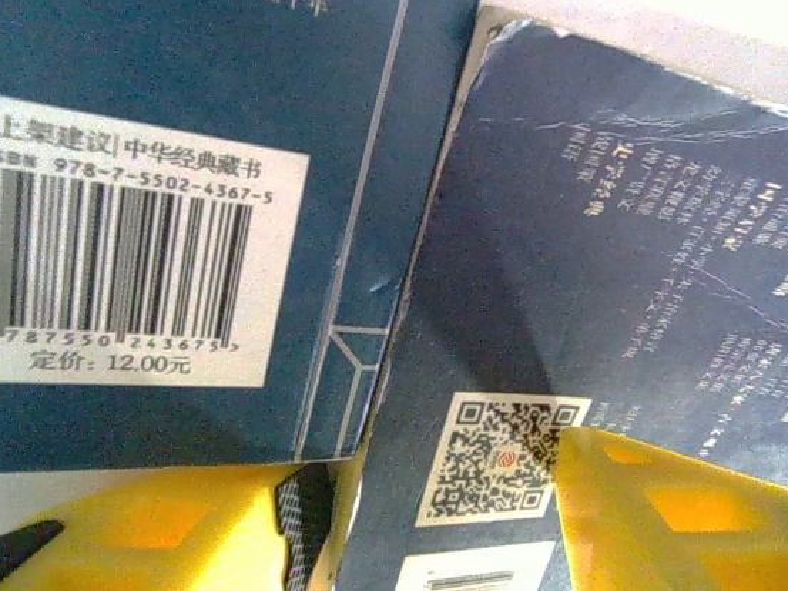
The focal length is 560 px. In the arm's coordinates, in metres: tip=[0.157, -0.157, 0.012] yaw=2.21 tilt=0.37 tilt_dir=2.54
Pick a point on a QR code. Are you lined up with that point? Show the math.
QR code: at (505, 459)
Spot straight below the gripper: (433, 454)
Gap right in the image: about 0.010 m
Gap up in the image: about 0.003 m
Image right, in the arm's axes = (cos(yaw), sin(yaw)) = (cos(2.21), sin(2.21)) = (-0.597, 0.803)
Image up, in the arm's axes = (-sin(yaw), cos(yaw)) = (-0.803, -0.597)
Move = gap right * image right + gap up * image up = 0.010 * (-0.597, 0.803) + 0.003 * (-0.803, -0.597) = (-0.008, 0.006) m
Target = tip + move = (0.157, -0.157) + (-0.008, 0.006) = (0.149, -0.151) m
Distance to move = sqrt((-0.008)^2 + 0.006^2) = 0.010 m
Lined up (within 0.02 m)? 0.010 < 0.02, so yes
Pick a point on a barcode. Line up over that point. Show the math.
Barcode: at (126, 257)
Spot straight below the gripper: (433, 454)
Gap right in the image: about -0.037 m
Gap up in the image: about 0.045 m
Image right, in the arm's axes = (cos(yaw), sin(yaw)) = (cos(2.21), sin(2.21)) = (-0.597, 0.803)
Image up, in the arm's axes = (-sin(yaw), cos(yaw)) = (-0.803, -0.597)
Move = gap right * image right + gap up * image up = -0.037 * (-0.597, 0.803) + 0.045 * (-0.803, -0.597) = (-0.014, -0.057) m
Target = tip + move = (0.157, -0.157) + (-0.014, -0.057) = (0.143, -0.214) m
Distance to move = sqrt((-0.014)^2 + (-0.057)^2) = 0.059 m
Lined up to begin with (within 0.02 m)? 0.059 >= 0.02, so no
